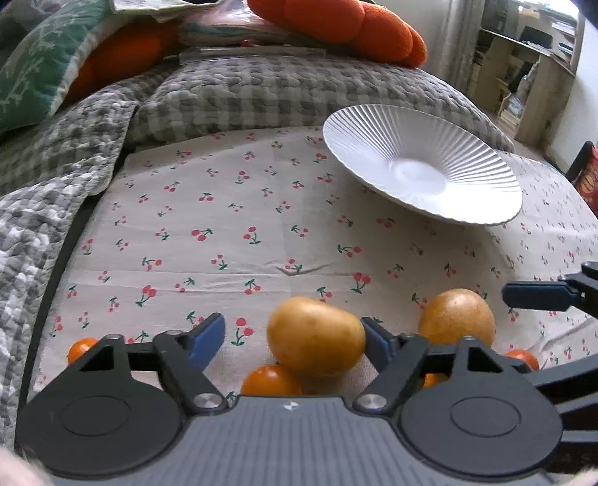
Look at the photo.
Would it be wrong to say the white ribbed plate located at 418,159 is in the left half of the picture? yes
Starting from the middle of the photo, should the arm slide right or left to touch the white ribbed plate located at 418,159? right
